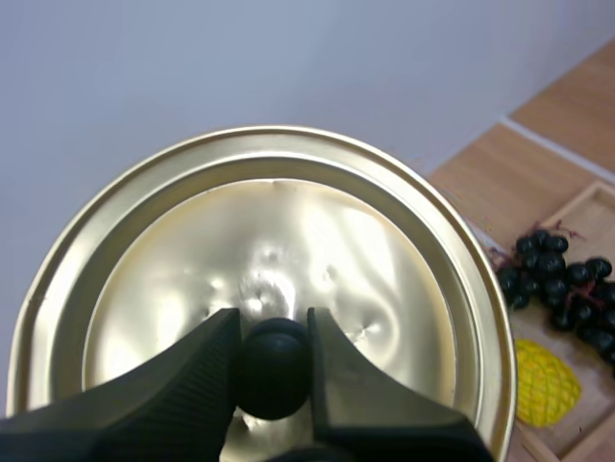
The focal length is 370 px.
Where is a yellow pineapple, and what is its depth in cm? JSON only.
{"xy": [550, 389], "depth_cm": 28.4}
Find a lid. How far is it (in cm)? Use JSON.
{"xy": [270, 221], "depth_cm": 14.7}
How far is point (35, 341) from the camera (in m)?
0.127
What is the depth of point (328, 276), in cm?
14.5
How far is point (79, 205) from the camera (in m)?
0.255
